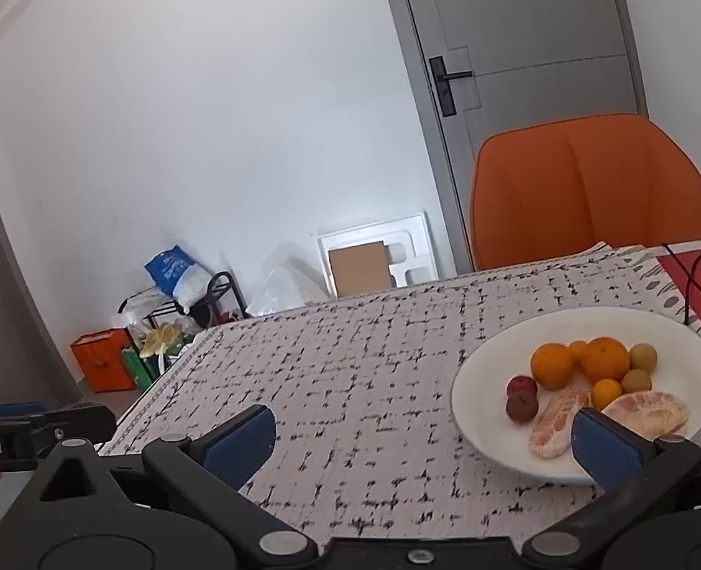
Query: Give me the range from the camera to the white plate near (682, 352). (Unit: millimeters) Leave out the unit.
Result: 291
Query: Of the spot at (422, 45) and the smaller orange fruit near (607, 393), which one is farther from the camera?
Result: spot at (422, 45)
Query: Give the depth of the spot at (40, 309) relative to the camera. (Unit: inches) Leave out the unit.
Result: 94.5
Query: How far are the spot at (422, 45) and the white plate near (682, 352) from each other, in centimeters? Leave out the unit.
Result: 159.4
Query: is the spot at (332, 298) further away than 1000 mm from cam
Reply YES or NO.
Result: YES.
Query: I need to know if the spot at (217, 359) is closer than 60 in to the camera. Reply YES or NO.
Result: YES.
